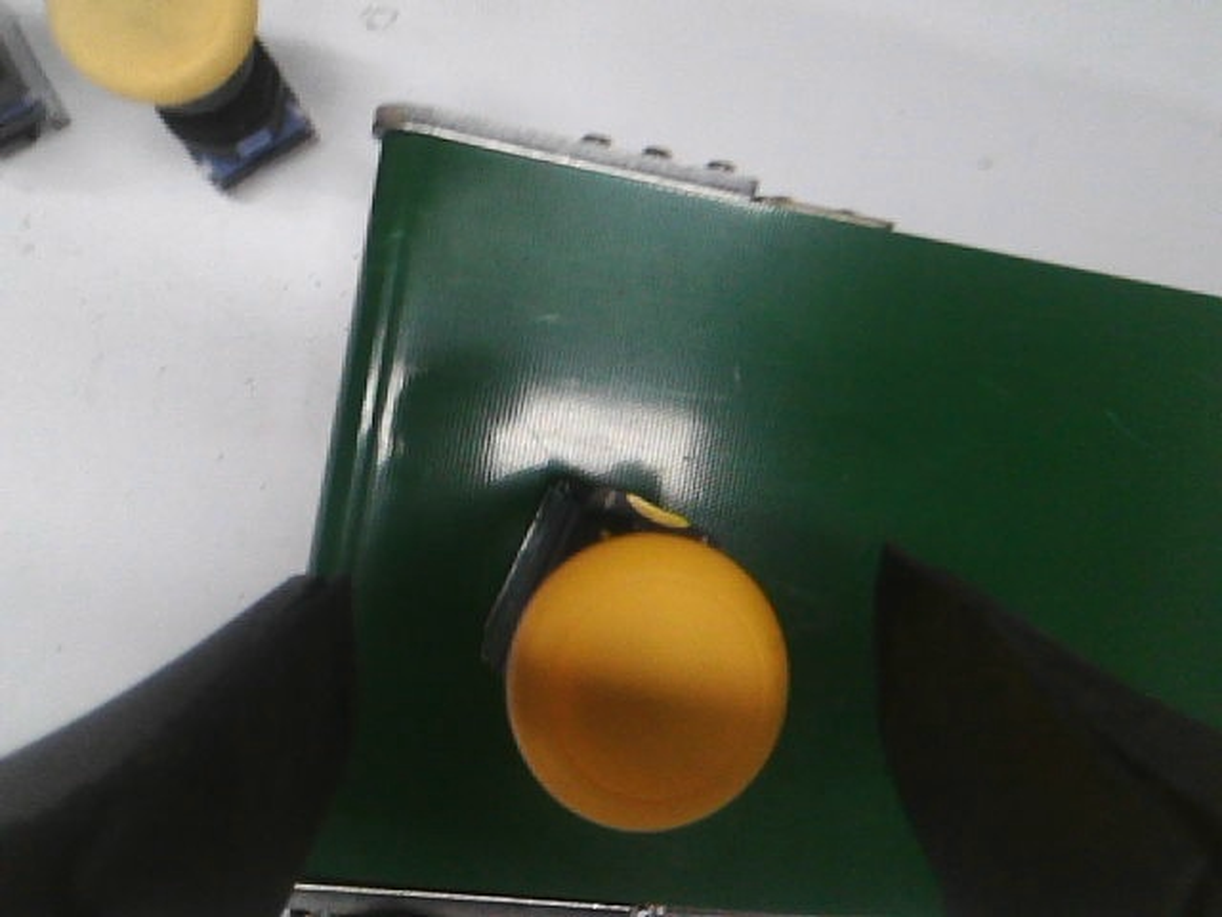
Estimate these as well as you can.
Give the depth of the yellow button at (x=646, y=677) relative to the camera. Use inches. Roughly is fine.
5in

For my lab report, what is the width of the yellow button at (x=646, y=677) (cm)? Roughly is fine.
4cm

